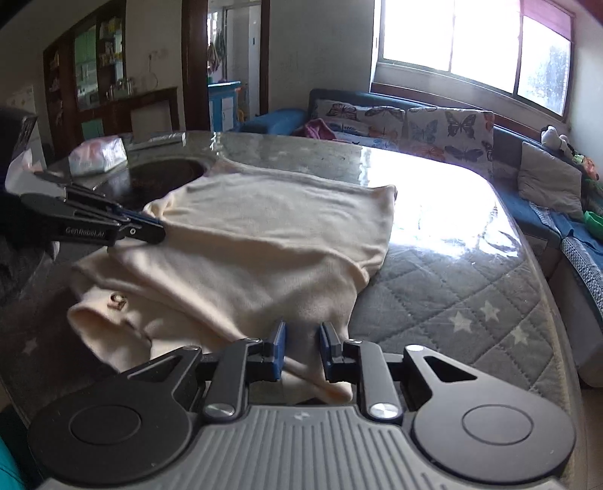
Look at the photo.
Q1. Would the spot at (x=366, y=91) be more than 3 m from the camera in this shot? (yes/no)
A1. No

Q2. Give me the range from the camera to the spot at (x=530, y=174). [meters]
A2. 1.406 m, roughly.

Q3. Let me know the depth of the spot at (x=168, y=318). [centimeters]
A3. It's roughly 18.1 cm from the lens.

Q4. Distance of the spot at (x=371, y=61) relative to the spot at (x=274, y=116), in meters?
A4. 0.871 m

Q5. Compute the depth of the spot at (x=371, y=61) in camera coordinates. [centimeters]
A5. The spot at (x=371, y=61) sits about 160.9 cm away.

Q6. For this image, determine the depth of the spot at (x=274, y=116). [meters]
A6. That's 1.557 m.

